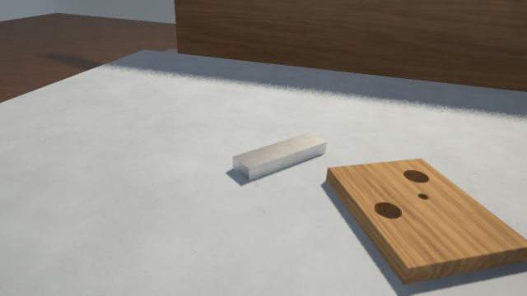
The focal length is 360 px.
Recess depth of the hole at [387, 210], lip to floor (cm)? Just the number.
0.8
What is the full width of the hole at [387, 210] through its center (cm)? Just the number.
1.8
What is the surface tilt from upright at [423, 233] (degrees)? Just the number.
90
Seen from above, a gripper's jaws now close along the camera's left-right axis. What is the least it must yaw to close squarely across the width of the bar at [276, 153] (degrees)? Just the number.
51
